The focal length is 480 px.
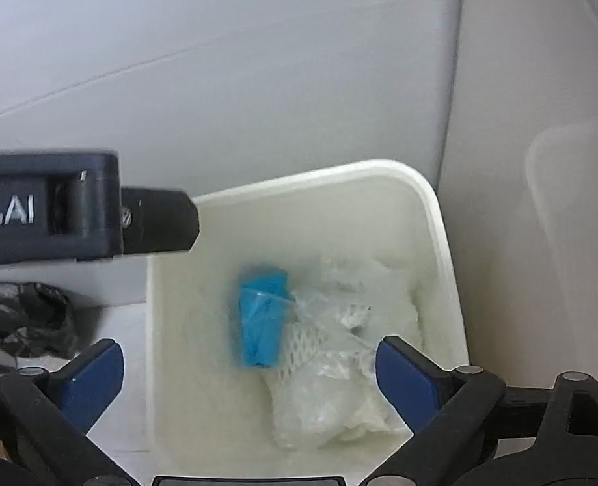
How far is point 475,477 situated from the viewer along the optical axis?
0.191 feet

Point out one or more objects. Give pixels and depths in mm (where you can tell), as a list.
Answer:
- film (315, 405)
- blue wrapper (263, 311): 498 mm

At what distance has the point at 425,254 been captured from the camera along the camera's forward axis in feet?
1.240

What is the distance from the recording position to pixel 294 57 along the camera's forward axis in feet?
1.038

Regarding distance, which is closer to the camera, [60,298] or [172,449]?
[172,449]

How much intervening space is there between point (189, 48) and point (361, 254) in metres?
0.267

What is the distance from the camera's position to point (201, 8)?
0.262 meters

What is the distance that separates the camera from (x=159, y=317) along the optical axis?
0.363m

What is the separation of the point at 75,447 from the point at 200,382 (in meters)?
0.354

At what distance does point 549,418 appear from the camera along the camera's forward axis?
7.1 cm

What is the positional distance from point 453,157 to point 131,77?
26.2 cm

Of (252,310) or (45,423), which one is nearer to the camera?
(45,423)

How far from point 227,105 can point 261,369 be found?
287mm

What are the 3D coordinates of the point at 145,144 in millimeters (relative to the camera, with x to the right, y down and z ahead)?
(-127, -83, 388)

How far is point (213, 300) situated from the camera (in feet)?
1.507

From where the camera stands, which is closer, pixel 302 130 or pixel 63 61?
pixel 63 61

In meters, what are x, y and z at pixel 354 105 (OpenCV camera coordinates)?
(0.045, -0.109, 0.378)

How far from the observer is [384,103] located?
14.92 inches
